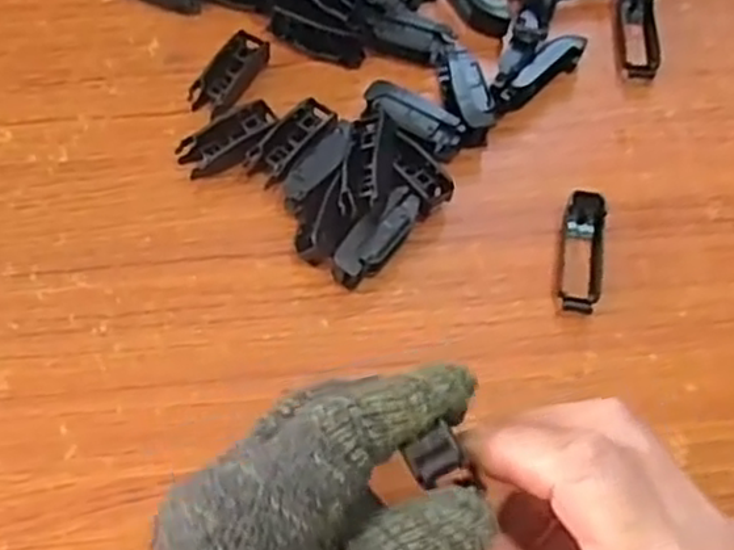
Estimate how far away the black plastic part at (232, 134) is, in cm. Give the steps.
Edges: (180, 166), (269, 106)
True span ≈ 4.9 cm
Apparent span = √((269 - 180)² + (166 - 106)²) = 107 px
Focal length ≈ 850 px
Depth = focal length · true span / apparent span = 850 · 4.9 / 107 = 38.9 cm
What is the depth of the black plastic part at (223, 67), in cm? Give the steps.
Edges: (256, 36), (195, 111)
True span ≈ 4.6 cm
Apparent span = √((256 - 195)² + (111 - 36)²) = 97 px
Depth = focal length · true span / apparent span = 850 · 4.6 / 97 = 40.3 cm
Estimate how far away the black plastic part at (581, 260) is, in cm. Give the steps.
Edges: (587, 190), (575, 313)
True span ≈ 5.3 cm
Apparent span = √((587 - 575)² + (313 - 190)²) = 124 px
Depth = focal length · true span / apparent span = 850 · 5.3 / 124 = 36.3 cm
